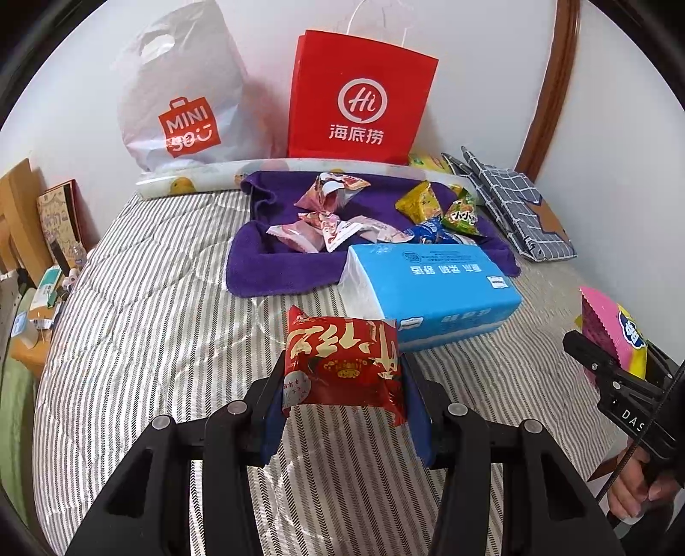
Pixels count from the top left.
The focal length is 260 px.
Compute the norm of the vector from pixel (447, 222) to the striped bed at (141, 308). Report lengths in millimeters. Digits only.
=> 380
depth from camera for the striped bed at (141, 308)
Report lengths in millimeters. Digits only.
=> 197
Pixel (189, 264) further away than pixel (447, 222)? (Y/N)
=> N.
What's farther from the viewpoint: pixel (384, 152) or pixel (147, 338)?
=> pixel (384, 152)
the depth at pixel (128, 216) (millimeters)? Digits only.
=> 288
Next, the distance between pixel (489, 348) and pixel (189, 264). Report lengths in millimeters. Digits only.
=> 332
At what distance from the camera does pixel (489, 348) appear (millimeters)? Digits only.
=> 239
